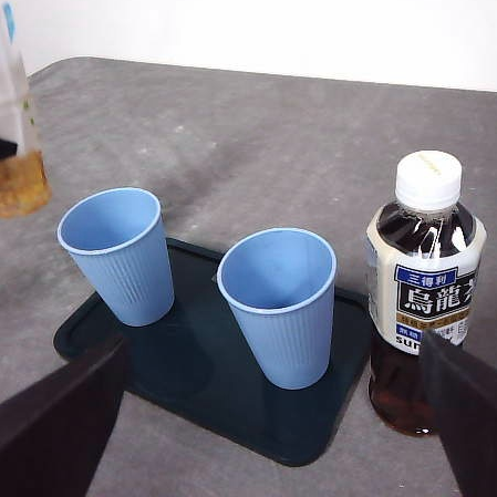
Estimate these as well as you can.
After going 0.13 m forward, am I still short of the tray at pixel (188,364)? yes
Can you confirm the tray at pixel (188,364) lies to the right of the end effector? no
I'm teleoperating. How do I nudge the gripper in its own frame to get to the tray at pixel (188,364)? left 0.071 m, down 0.184 m, forward 0.244 m
